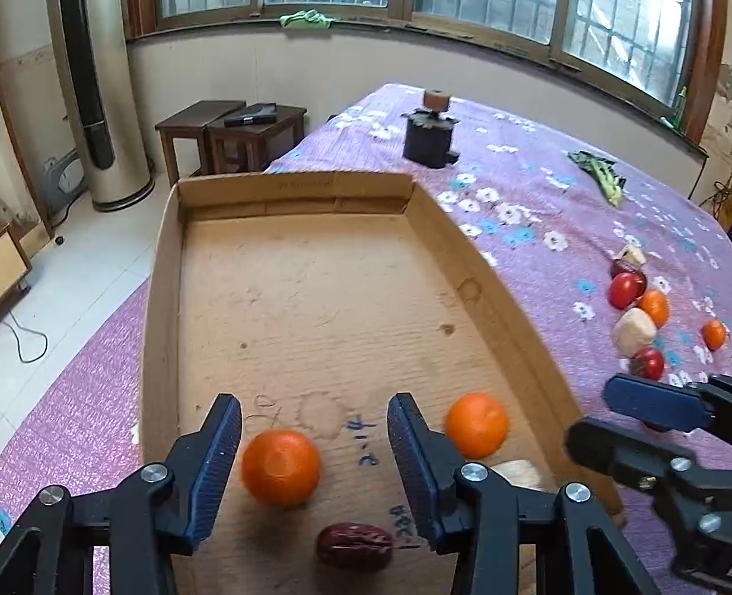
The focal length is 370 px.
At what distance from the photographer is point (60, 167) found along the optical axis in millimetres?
1377

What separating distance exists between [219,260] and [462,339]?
17.5 centimetres

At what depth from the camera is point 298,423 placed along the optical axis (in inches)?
6.70

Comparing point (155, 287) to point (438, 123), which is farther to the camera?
point (438, 123)

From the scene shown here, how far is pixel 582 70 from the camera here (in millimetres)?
1051

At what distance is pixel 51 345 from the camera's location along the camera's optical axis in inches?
38.00

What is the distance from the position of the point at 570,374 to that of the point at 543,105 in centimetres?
131.1

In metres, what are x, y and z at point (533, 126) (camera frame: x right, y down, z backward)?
(0.364, -0.357, -0.656)

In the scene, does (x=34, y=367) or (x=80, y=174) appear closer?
(x=34, y=367)

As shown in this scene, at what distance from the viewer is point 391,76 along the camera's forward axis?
123.4 cm

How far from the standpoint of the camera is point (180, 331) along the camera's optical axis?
194 mm

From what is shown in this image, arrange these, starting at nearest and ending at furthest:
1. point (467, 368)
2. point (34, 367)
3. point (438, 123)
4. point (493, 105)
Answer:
1. point (467, 368)
2. point (438, 123)
3. point (34, 367)
4. point (493, 105)

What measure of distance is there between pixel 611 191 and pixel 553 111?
937 millimetres

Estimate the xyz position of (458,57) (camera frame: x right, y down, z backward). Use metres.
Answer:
(0.375, -0.882, -1.118)

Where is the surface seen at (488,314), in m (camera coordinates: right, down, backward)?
(0.084, 0.011, -0.240)

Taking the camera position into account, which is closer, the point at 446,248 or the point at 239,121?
the point at 446,248

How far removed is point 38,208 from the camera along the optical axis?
1251 mm

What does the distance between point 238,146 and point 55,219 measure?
1182 millimetres

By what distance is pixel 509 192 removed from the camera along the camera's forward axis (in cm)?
40.0

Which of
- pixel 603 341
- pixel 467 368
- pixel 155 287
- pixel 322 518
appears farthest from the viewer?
pixel 603 341

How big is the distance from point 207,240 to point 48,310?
1.410 metres

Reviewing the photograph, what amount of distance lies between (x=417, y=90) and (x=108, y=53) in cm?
148.0

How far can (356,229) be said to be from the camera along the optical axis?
297 mm
